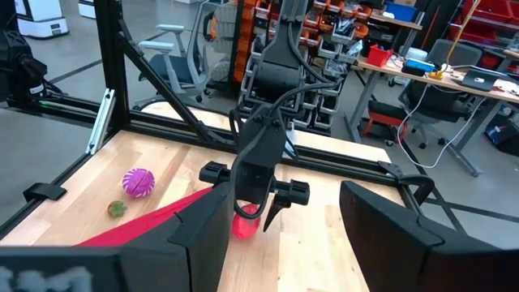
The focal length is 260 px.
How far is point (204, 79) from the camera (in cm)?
217.0
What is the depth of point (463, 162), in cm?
257.6
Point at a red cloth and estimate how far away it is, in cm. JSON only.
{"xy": [132, 229], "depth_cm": 43.3}
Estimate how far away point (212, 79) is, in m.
2.719
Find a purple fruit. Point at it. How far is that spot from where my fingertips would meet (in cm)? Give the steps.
Where the fingertips would meet: at (286, 192), depth ≈ 10.9 cm
Purple fruit: at (138, 179), depth ≈ 47.7 cm
Forward = object depth − fingertip depth = 47.7 − 10.9 = 36.8 cm
Right of the fingertips ≈ -23.4 cm
Down from the fingertips ≈ 4.0 cm
Distance = √(forward² + right² + down²) = √(36.8² + (-23.4)² + 4.0²) = 43.8 cm
